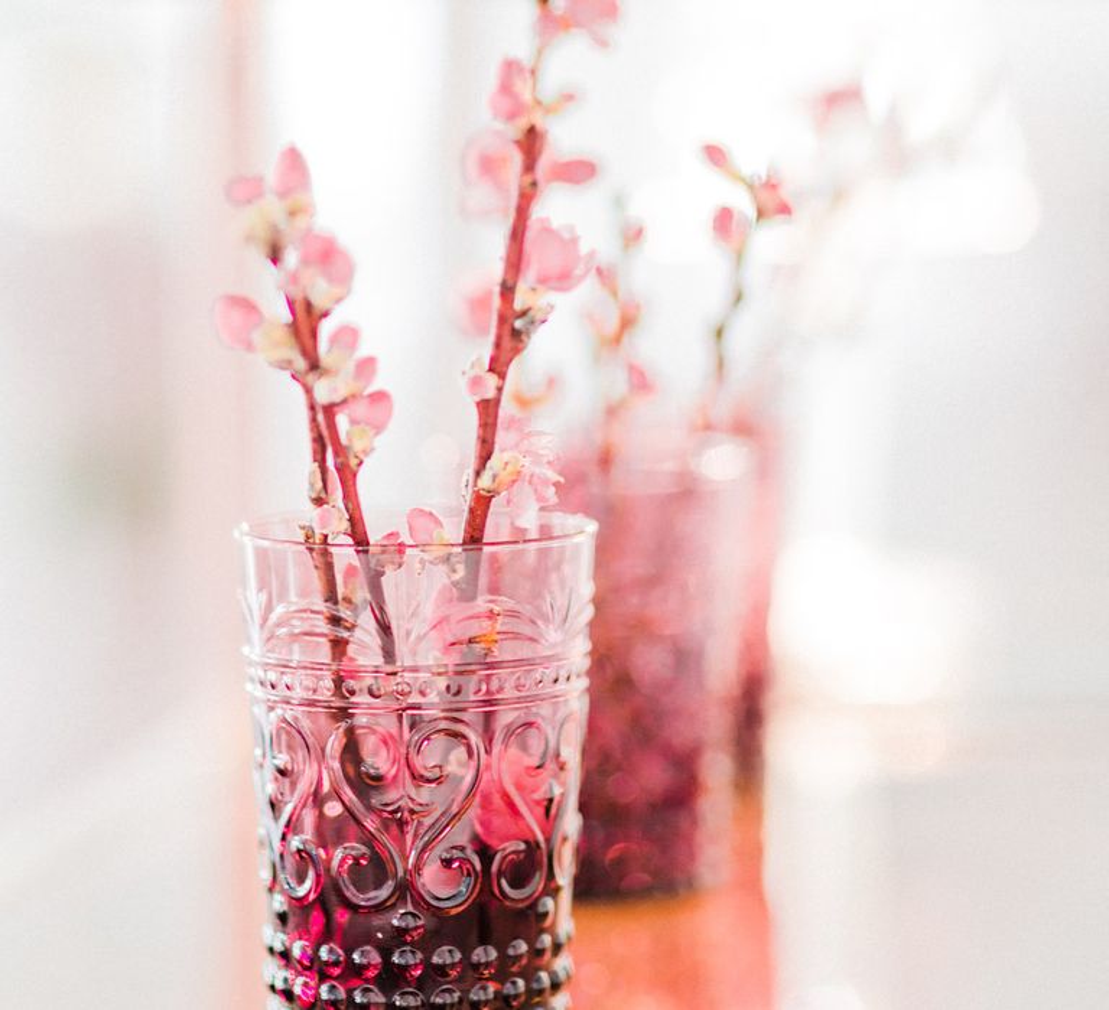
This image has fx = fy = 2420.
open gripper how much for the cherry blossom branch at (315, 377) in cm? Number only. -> 3.2
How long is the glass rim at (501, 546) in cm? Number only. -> 8.7
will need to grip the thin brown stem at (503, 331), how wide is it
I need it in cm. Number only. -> 0.7
